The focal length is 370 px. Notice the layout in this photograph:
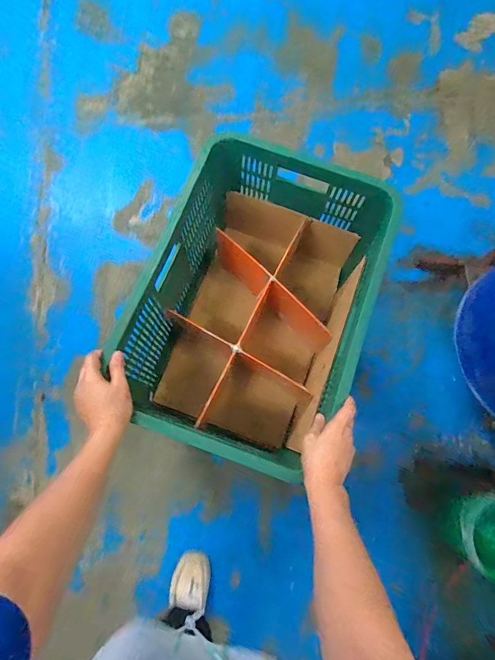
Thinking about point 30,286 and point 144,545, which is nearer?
point 144,545

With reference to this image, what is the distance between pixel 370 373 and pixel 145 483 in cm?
80.8

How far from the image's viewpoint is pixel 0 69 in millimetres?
1405

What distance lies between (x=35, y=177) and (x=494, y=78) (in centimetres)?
177.8

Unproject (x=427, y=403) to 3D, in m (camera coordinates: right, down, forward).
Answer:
(0.584, 0.239, 1.201)

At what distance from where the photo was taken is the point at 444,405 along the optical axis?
46.32 inches

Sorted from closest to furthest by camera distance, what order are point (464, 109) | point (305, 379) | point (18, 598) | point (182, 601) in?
point (18, 598)
point (305, 379)
point (182, 601)
point (464, 109)

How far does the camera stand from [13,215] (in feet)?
4.209

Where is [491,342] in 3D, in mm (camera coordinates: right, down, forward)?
(634, 33, 959)

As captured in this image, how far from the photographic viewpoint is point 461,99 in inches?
57.74

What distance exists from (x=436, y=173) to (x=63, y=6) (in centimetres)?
162.1

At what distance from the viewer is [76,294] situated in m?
1.213

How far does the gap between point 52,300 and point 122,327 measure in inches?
30.73

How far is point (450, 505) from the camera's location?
3.638 ft

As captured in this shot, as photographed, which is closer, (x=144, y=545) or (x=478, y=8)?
(x=144, y=545)

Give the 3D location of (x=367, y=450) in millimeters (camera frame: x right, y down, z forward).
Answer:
(409, 409, 1256)

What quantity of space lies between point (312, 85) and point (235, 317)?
110.2cm

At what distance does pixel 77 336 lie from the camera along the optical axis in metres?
1.197

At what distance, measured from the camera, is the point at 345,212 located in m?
0.731

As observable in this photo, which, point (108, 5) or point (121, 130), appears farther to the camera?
point (108, 5)

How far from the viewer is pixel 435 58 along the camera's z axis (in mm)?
1480

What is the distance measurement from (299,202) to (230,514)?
2.810 ft

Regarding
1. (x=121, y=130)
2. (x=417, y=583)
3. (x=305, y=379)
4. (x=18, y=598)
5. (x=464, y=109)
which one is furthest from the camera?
(x=464, y=109)
